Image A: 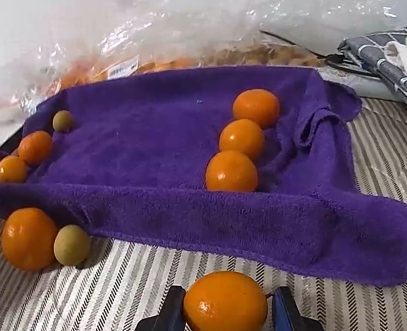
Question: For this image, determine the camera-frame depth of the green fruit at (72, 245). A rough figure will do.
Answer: 0.16 m.

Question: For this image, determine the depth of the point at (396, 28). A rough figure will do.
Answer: 0.30 m.

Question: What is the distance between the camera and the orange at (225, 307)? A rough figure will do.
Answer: 0.09 m.

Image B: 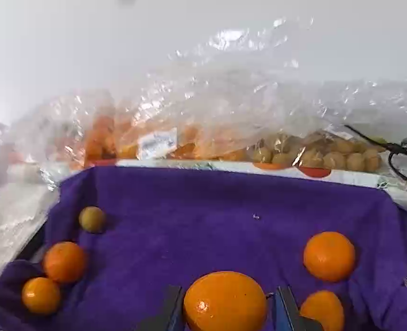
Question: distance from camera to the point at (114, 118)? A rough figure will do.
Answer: 0.41 m.

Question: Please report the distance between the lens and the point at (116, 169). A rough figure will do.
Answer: 0.32 m.

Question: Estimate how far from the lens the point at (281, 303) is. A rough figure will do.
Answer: 0.09 m.

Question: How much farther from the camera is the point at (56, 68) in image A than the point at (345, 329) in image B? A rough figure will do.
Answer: 0.26 m.

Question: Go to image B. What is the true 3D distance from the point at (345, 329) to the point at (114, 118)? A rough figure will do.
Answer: 0.38 m.

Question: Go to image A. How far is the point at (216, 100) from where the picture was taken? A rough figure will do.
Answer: 0.31 m.

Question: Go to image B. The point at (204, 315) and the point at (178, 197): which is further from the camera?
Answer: The point at (178, 197).

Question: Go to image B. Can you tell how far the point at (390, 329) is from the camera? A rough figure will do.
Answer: 0.13 m.

